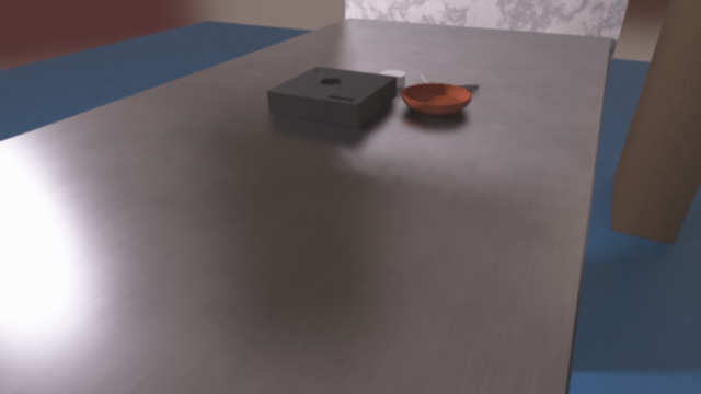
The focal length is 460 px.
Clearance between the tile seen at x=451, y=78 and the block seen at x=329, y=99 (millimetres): 49 millimetres
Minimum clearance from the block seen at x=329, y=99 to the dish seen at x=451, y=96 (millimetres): 15 millimetres
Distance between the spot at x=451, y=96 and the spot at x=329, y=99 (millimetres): 162 millimetres
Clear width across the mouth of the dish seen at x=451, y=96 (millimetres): 76 millimetres
